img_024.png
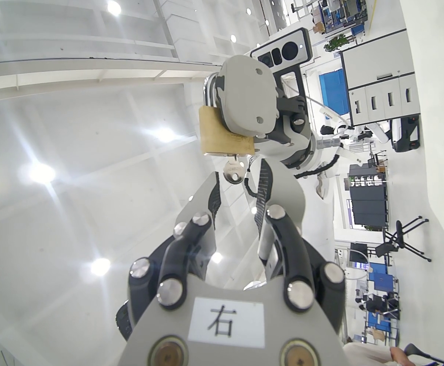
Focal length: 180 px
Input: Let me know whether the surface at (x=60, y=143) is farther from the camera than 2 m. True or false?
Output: true
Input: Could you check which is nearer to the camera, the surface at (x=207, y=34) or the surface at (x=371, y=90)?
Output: surface at (x=371, y=90)
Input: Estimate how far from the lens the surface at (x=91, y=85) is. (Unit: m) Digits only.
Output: 2.76
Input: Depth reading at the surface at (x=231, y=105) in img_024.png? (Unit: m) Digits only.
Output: 0.10
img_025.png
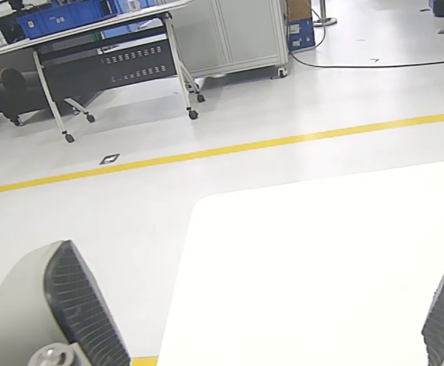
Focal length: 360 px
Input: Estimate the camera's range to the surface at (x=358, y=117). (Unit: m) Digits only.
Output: 2.21
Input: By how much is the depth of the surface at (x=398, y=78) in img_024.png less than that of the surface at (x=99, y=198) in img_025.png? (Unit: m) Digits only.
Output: 0.92
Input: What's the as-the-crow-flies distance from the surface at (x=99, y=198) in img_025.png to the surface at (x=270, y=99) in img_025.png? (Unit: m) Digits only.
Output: 1.43
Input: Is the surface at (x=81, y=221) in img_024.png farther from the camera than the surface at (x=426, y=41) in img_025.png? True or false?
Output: false
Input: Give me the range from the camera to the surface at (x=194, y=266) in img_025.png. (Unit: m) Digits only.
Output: 0.41
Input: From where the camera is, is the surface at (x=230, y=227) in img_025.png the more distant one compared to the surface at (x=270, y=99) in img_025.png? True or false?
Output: false
